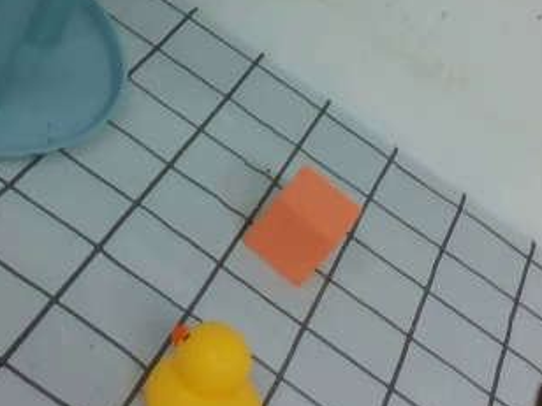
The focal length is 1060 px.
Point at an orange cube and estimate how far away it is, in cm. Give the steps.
Pixel: (312, 217)
Opposite edges: (270, 265), (334, 188)
Span in pixels = sqrt((334 - 270)^2 + (265 - 188)^2) = 100 px
Real span: about 4.7 cm
Distance = focal length * real span / span in pixels = 1060 * 4.7 / 100 = 49.8 cm
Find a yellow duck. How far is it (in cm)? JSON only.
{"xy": [201, 401], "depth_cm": 39.7}
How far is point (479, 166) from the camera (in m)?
0.608
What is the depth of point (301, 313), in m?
0.488
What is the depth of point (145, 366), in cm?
42.5
